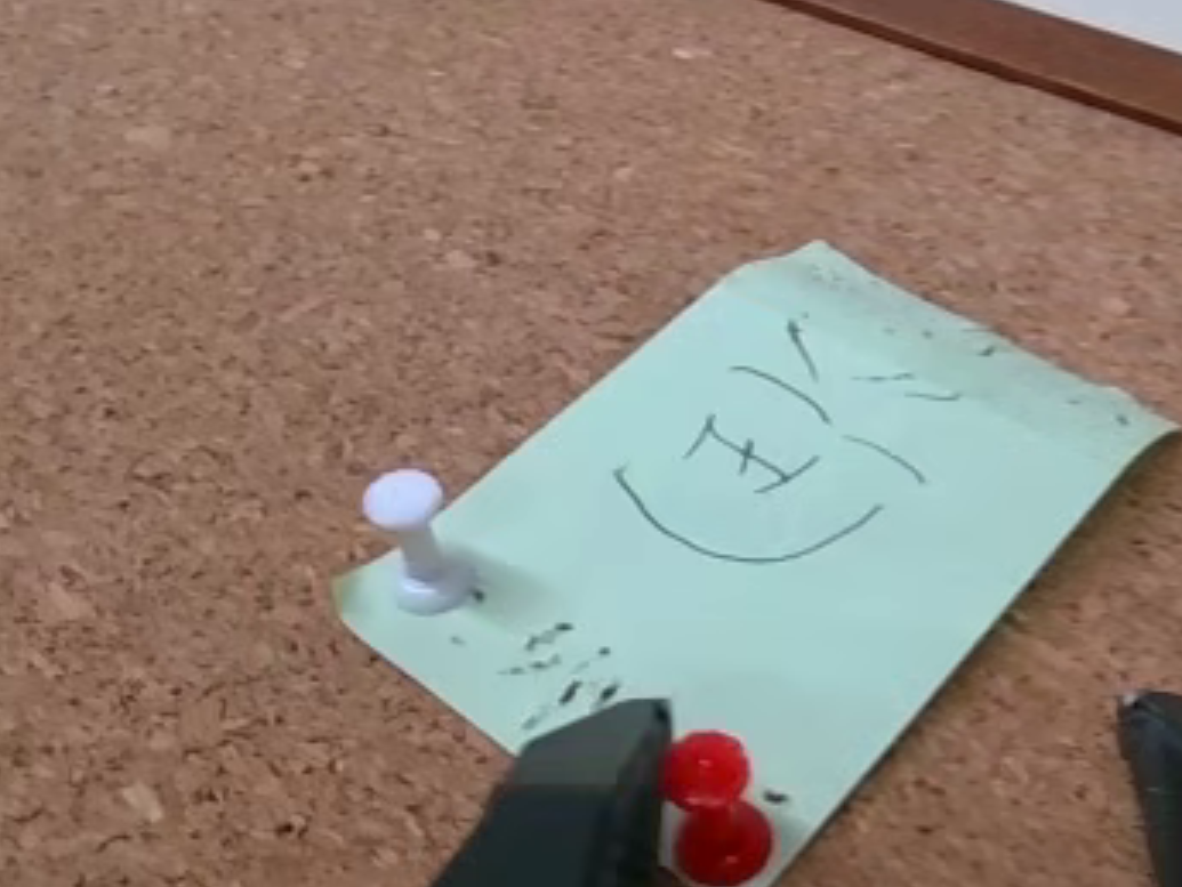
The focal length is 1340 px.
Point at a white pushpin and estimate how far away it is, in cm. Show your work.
Location: (405, 501)
Opposite edges: (393, 474), (445, 608)
Apparent size = √((445 - 393)² + (608 - 474)²) = 144 px
Real size ≈ 1.3 cm
Depth = focal length · real size / apparent size = 1340 · 1.3 / 144 = 12.1 cm
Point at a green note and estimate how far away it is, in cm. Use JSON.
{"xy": [769, 532], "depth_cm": 12.8}
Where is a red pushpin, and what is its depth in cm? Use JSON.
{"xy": [724, 844], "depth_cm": 10.3}
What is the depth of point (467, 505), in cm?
13.0
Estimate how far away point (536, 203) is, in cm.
16.6
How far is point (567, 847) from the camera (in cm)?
8.4
